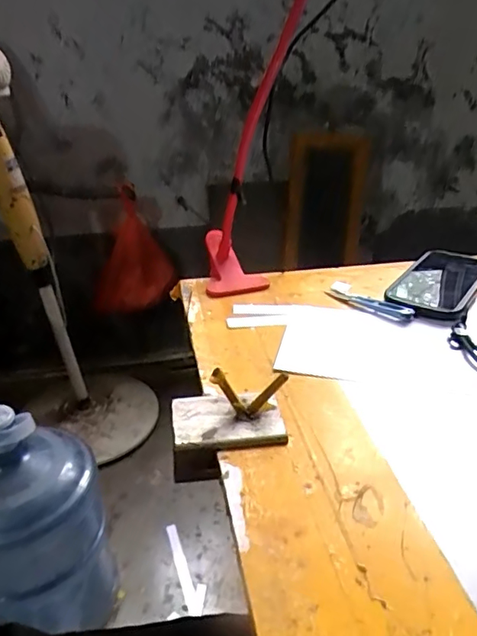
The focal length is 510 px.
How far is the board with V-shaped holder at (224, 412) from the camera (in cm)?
37.6
